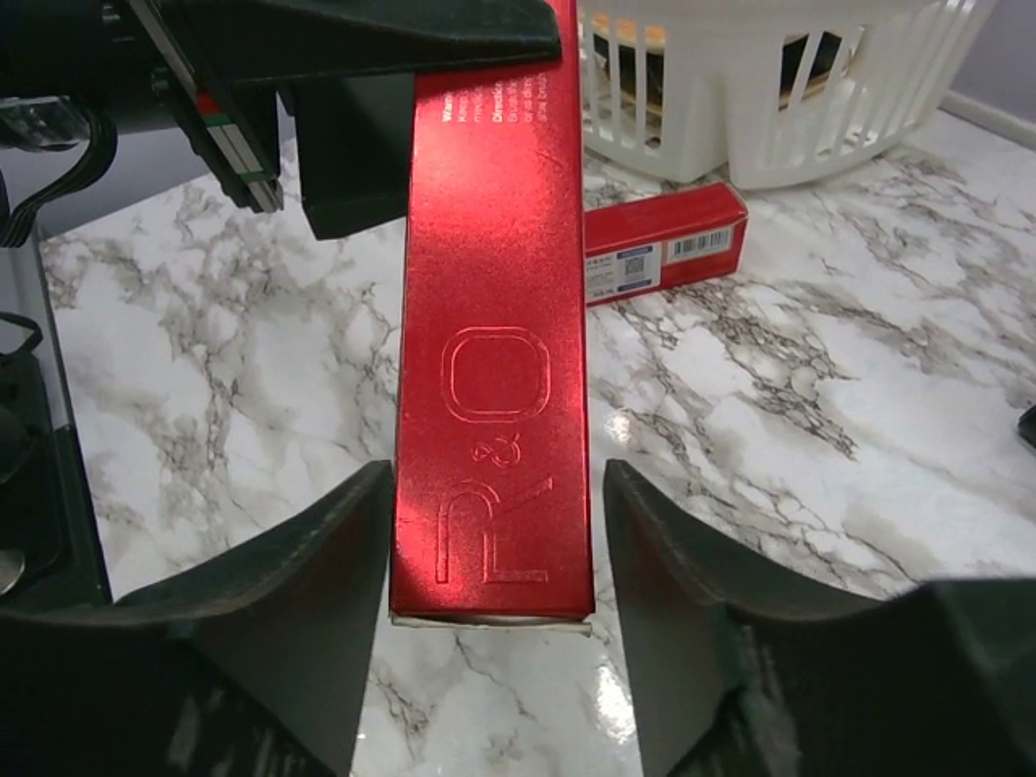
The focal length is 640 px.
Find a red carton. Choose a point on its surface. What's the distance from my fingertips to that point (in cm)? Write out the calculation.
Where the fingertips would meet: pixel (496, 476), depth ~ 14.9 cm
Red carton: pixel (491, 549), depth ~ 12.4 cm
Ahead = object depth - fingertip depth = 12.4 - 14.9 = -2.5 cm
Right of the fingertips ~ 0.0 cm
Down from the fingertips ~ 1.1 cm
Straight-line distance = sqrt(ahead**2 + right**2 + down**2) = sqrt((-2.5)**2 + 0.0**2 + 1.1**2) = 2.7 cm
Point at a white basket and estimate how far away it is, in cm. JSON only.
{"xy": [724, 112], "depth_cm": 44.6}
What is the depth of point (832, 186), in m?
0.486
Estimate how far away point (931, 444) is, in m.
0.344
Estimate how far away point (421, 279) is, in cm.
13.8
